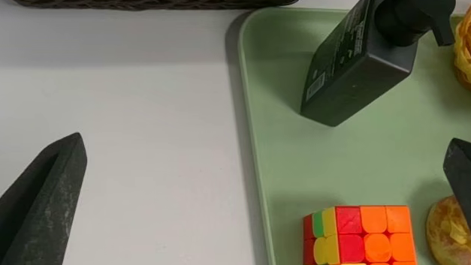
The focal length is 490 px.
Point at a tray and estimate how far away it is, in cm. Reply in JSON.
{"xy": [365, 161], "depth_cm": 38.8}
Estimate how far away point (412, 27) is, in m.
0.278
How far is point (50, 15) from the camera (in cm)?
36.1
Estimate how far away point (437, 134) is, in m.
0.413
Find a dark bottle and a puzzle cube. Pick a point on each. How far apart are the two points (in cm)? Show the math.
Dark bottle: at (365, 55), depth ≈ 29.2 cm
Puzzle cube: at (358, 236), depth ≈ 30.7 cm
Offset across the image ≈ 11.2 cm
Depth offset = 30.7 − 29.2 = 1.5 cm
Distance = √(offset across the image² + depth offset²) = √(11.2² + 1.5²) = 11.3 cm
